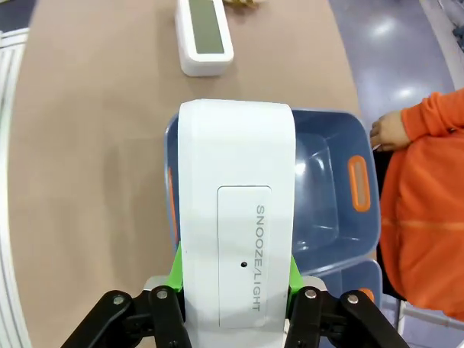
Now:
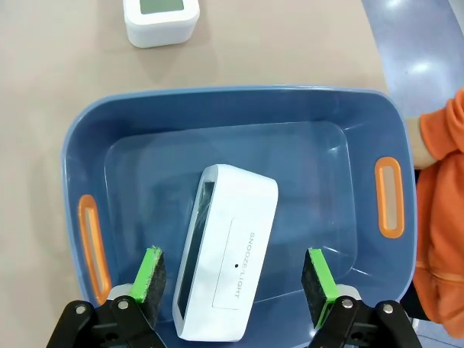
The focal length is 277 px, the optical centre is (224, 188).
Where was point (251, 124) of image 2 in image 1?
hidden
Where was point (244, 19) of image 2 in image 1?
[259, 60]
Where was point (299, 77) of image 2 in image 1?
[296, 103]
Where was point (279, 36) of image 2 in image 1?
[282, 73]
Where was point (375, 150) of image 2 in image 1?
[347, 152]
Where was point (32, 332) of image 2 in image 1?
[88, 287]
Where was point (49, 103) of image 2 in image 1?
[121, 108]
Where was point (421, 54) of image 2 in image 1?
[404, 80]
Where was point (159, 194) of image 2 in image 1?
hidden
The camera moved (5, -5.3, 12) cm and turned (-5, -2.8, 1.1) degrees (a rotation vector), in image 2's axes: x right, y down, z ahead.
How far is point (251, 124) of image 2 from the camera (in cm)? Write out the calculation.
Match in image 1: hidden, so can't triangulate
Depth ~ 26.6 cm
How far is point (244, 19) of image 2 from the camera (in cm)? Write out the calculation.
Match in image 1: (259, 60)
Lens distortion: too large to triangulate
Depth ~ 27.9 cm
